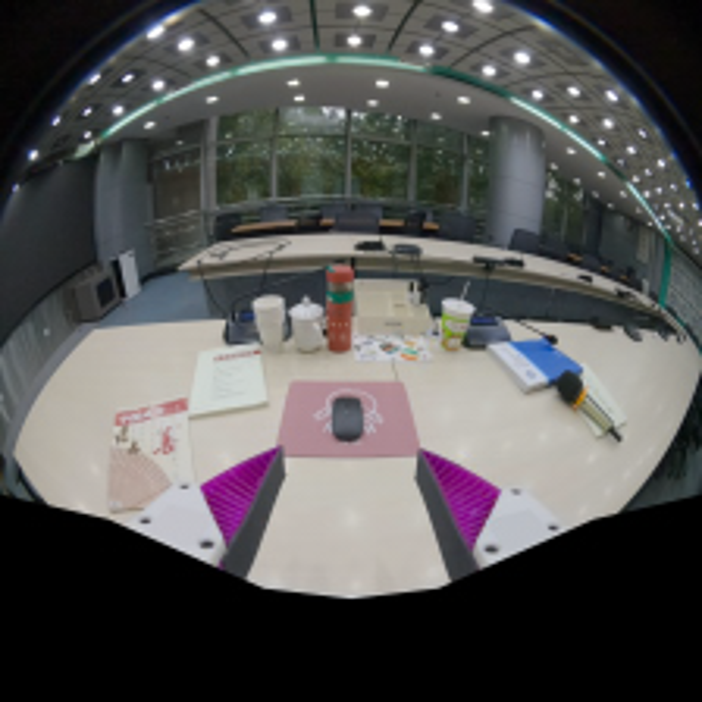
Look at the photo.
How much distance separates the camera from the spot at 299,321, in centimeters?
67.3 cm
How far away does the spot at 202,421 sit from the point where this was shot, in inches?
19.6 in
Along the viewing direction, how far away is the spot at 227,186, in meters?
4.039 m
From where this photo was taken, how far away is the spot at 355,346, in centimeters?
76.2 cm
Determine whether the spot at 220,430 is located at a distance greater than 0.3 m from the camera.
Yes
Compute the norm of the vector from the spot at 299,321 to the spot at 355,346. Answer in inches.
7.0 in
